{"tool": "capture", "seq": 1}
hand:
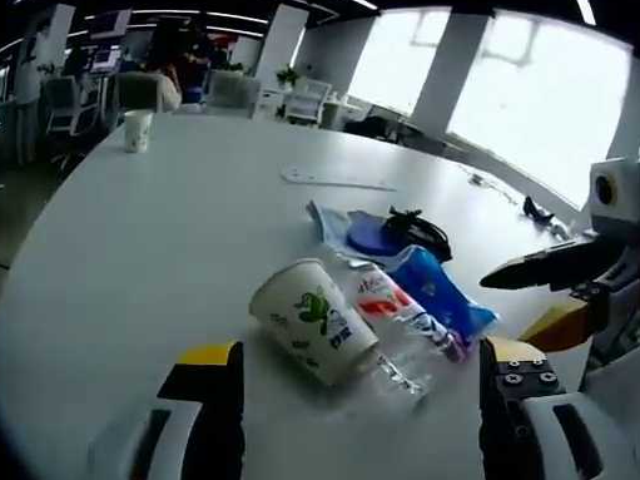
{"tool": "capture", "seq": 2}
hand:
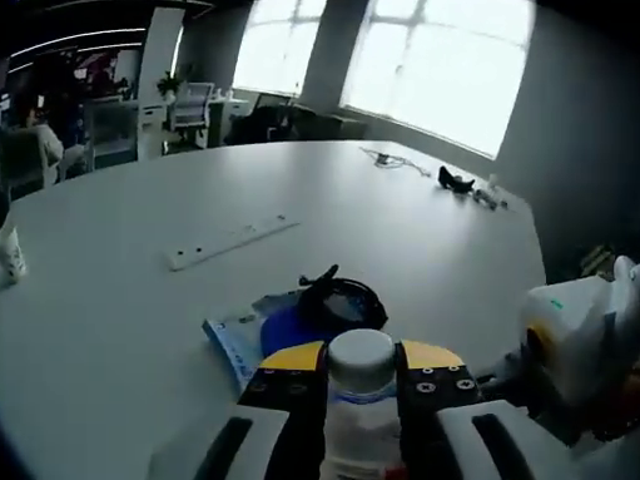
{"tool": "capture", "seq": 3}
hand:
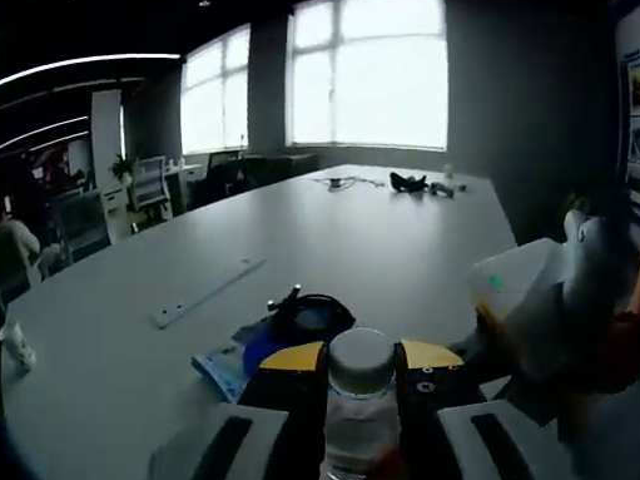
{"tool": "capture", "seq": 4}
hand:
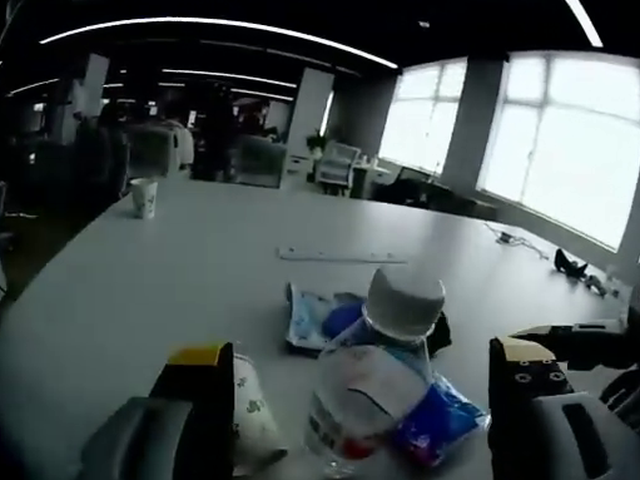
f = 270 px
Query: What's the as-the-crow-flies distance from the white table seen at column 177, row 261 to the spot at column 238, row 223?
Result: Approx. 0.227 m
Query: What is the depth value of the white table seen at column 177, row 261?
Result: Approx. 0.395 m
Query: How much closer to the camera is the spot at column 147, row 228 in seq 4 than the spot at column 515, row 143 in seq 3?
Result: 1.195 m
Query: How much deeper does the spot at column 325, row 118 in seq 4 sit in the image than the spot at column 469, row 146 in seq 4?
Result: Approx. 3.042 m
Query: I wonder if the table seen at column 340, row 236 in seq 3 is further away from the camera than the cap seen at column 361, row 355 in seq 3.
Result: Yes
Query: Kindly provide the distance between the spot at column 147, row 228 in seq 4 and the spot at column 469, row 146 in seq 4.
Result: Approx. 3.168 m
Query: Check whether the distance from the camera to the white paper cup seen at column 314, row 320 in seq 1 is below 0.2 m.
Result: Yes
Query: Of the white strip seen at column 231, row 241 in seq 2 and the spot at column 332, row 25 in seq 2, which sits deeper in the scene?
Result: The spot at column 332, row 25 in seq 2
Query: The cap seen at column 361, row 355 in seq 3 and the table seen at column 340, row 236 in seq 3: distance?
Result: Approx. 0.602 m
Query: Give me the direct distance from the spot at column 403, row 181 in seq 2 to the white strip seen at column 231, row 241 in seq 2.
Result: Approx. 0.754 m
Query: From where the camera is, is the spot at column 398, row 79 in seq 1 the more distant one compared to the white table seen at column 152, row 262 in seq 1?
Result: Yes
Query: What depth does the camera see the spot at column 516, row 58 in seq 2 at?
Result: Approx. 1.379 m
